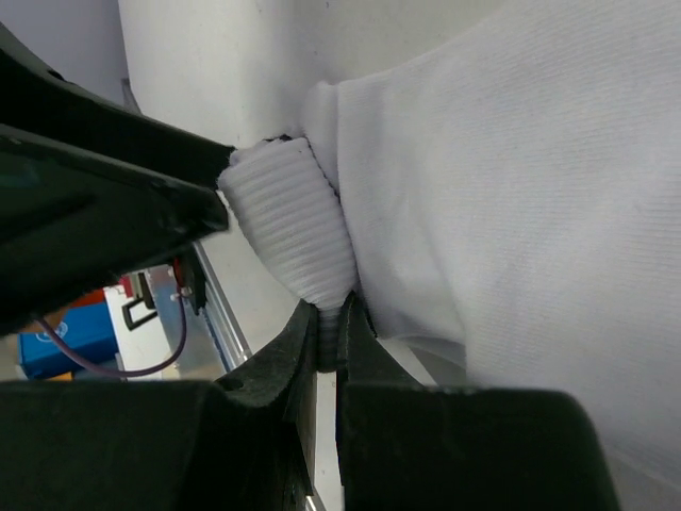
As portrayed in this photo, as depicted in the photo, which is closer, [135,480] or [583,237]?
[135,480]

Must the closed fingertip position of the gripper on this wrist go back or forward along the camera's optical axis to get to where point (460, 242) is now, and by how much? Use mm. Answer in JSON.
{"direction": "back", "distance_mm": 41}

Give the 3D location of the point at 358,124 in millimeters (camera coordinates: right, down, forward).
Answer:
(3, -40, 128)

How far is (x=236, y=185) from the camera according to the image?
136 millimetres

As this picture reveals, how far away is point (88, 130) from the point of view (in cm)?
16.2

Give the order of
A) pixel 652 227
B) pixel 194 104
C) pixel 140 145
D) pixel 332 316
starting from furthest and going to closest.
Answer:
1. pixel 194 104
2. pixel 140 145
3. pixel 332 316
4. pixel 652 227

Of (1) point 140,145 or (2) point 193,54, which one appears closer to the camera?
(1) point 140,145

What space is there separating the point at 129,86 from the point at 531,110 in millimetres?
656

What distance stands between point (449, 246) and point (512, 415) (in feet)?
0.267

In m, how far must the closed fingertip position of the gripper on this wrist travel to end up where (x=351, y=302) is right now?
0.017

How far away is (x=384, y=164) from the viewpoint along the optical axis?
12.6cm

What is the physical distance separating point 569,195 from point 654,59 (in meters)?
0.027

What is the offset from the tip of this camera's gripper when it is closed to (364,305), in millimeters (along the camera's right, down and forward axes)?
(11, 0, 1)

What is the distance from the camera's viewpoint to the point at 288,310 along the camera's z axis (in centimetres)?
23.8

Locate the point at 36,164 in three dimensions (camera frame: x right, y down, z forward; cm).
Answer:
(-8.2, -2.3, 10.9)

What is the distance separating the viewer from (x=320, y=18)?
0.144m

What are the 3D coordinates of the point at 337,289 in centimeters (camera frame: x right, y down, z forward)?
(-0.4, 1.2, 14.2)

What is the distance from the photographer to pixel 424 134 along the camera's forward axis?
0.368ft

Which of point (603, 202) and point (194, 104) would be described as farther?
point (194, 104)

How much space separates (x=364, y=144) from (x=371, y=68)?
0.90 inches

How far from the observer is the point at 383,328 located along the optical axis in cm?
14.8

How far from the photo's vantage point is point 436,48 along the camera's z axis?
10.4 centimetres

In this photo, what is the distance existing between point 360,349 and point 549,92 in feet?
0.219

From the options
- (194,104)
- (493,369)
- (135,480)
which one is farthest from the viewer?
(194,104)

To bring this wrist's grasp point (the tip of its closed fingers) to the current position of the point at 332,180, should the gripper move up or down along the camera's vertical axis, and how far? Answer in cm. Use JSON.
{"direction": "up", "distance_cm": 4.3}

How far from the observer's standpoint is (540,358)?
0.096 m

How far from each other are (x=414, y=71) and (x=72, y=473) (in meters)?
0.110
